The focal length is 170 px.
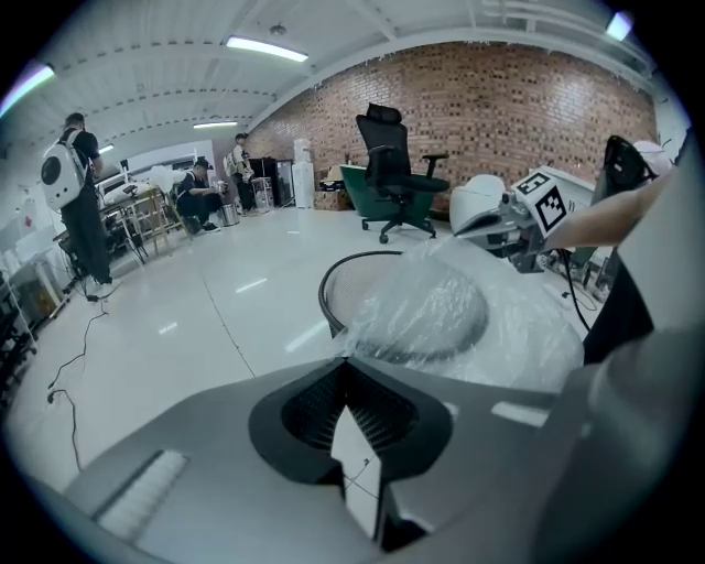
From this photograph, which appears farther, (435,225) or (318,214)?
(318,214)

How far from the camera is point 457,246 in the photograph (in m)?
0.248

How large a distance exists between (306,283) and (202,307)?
47.9 centimetres

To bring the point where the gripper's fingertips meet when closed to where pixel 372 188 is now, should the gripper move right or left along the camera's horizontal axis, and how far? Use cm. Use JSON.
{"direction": "right", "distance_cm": 18.4}

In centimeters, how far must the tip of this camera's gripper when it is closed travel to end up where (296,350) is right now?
38.3

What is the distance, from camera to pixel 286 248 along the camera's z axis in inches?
43.96

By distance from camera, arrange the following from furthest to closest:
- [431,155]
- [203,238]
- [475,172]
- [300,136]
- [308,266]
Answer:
[300,136] → [203,238] → [475,172] → [431,155] → [308,266]

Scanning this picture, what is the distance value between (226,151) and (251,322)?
6.384 m

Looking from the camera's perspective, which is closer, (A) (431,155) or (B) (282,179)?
(A) (431,155)

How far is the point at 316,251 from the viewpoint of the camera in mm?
1039

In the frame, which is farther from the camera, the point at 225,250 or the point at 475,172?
the point at 475,172

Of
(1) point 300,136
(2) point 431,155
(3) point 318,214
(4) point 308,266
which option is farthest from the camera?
(1) point 300,136

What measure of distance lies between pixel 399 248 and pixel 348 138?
2364 millimetres

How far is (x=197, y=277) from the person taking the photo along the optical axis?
2.647 feet

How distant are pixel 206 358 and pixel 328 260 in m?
0.714

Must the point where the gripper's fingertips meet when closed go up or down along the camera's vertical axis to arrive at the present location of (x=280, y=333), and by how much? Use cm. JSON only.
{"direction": "down", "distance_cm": 11.6}

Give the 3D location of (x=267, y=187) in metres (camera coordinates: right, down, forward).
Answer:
(-1.922, -2.180, 3.447)

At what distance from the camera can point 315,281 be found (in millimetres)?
737

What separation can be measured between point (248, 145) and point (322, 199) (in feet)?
14.247

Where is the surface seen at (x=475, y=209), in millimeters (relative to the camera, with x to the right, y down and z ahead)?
(1095, -594, 1159)

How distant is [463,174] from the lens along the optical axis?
59.98 inches

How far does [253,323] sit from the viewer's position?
1.692 feet

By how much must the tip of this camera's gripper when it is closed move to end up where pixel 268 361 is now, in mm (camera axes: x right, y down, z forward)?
(-222, 170, 285)

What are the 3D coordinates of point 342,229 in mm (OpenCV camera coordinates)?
(-52, -452, 1480)

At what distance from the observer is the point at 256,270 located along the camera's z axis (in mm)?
849

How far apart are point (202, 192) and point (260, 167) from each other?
214.2 centimetres

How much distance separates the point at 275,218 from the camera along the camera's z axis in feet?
7.146
